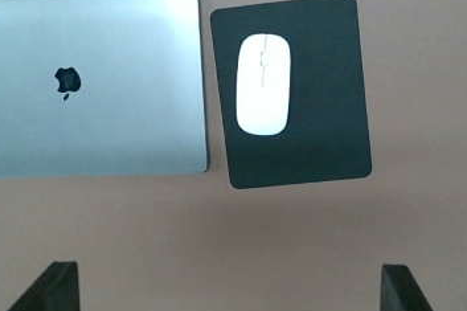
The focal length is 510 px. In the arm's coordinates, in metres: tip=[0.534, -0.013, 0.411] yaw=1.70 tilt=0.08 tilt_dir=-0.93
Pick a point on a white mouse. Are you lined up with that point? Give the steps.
White mouse: at (263, 76)
Going straight down, the gripper lands at: (281, 91)
Error right in the picture ≈ -0.019 m
Error up in the picture ≈ 0.018 m
Picture right, in the arm's axes = (cos(yaw), sin(yaw)) = (cos(1.70), sin(1.70)) = (-0.129, 0.992)
Picture up, in the arm's axes = (-sin(yaw), cos(yaw)) = (-0.992, -0.129)
Move = error right × picture right + error up × picture up = -0.019 × (-0.129, 0.992) + 0.018 × (-0.992, -0.129) = (-0.015, -0.021) m
Goal = tip + move = (0.534, -0.013) + (-0.015, -0.021) = (0.519, -0.034) m
Length of the move = √((-0.015)² + (-0.021)²) = 0.026 m
Lined up (within 0.02 m)? 0.026 ≥ 0.02, so no
